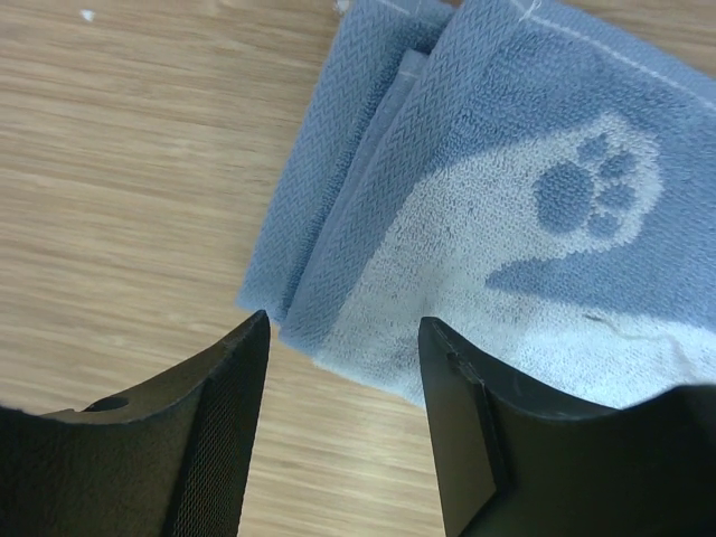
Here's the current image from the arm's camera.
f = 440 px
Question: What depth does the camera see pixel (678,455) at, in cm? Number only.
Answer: 3.9

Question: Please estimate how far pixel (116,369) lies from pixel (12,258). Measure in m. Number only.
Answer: 0.064

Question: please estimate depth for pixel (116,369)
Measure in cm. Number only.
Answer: 20.3

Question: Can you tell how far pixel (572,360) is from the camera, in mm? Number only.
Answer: 151

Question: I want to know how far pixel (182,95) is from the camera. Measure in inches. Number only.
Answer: 5.7

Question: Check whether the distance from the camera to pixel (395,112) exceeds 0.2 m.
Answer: nope

